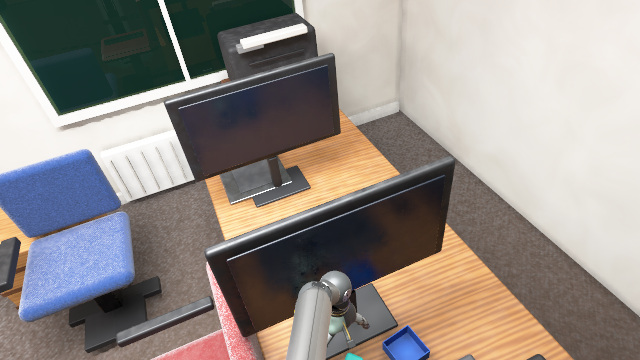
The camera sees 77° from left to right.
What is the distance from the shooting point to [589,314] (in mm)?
2051

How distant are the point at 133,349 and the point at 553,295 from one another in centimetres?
224.7

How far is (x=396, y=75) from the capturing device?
11.100 feet

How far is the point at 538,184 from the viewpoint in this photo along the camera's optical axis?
2352mm

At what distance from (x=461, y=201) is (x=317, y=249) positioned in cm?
195.7

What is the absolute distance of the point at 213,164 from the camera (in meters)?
1.621

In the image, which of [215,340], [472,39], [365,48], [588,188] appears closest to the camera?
[215,340]

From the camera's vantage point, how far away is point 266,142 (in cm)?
166.0

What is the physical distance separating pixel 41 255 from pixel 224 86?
136.6 centimetres

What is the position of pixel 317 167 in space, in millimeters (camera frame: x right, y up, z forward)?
(-12, 60, 1938)

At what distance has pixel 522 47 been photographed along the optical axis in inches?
83.80

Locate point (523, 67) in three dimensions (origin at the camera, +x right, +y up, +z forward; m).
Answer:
(1.088, 0.601, 2.167)

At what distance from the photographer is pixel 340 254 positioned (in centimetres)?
105.5

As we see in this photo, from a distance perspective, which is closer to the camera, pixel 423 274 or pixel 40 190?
pixel 423 274

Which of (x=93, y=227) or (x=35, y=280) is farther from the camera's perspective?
(x=93, y=227)

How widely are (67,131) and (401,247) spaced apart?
2.397 meters

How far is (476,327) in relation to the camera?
4.188 feet

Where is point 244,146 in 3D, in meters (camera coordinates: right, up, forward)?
(-0.303, 0.135, 1.629)

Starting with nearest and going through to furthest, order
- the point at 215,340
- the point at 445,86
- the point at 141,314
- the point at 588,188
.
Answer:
the point at 215,340 < the point at 588,188 < the point at 141,314 < the point at 445,86

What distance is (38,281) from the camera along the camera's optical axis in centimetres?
188.3

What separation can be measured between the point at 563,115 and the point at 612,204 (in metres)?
0.486

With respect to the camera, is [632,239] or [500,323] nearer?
[500,323]

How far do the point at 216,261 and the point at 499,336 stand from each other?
0.908 m
